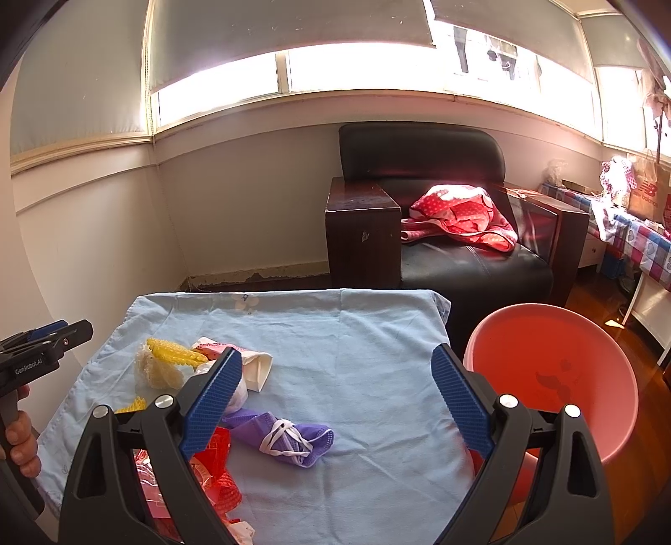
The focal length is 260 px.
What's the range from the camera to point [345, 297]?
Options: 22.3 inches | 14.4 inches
14.4 inches
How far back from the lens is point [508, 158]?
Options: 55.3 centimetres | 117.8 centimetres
117.8 centimetres
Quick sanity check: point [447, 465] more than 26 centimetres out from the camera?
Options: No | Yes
No
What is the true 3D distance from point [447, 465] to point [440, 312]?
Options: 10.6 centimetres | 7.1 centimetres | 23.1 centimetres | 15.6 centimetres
23.1 centimetres
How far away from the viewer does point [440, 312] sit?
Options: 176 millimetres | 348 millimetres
348 millimetres
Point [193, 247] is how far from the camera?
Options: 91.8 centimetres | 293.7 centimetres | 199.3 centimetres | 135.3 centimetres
135.3 centimetres
